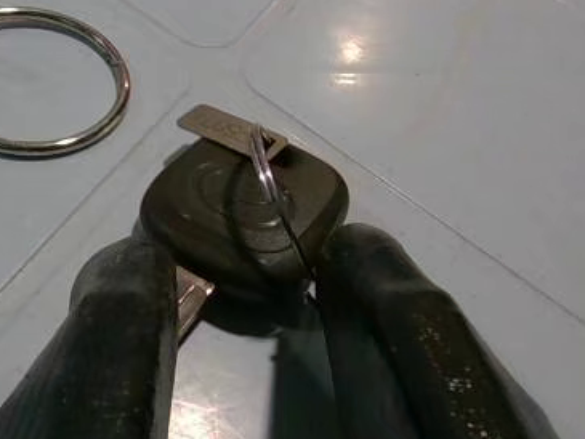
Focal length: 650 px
Query: Please report the distance between the lens and pixel [109, 92]. Answer in centimetres. Return JSON.
Result: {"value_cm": 13.8}
Query: how far away is pixel [183, 202] from the camera in this shot
Answer in centimetres. Return JSON.
Result: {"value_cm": 12.1}
Query: Pixel [188, 209] — depth, in centimetres? Return JSON.
Result: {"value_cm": 12.0}
Query: which of pixel [108, 362] and pixel [492, 125] does the camera see from farther away
Return JSON.
Result: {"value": "pixel [492, 125]"}
Query: Straight-line distance, pixel [109, 92] to pixel [108, 362], in centimetres? Return JSON.
Result: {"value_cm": 8.5}
Query: I'd like the distance from the camera to pixel [374, 122]. Answer in centimetres. Return JSON.
Result: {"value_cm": 15.7}
Query: How far does pixel [149, 310] lie from the point of view of this shot, in centimetres? Return JSON.
Result: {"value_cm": 8.0}
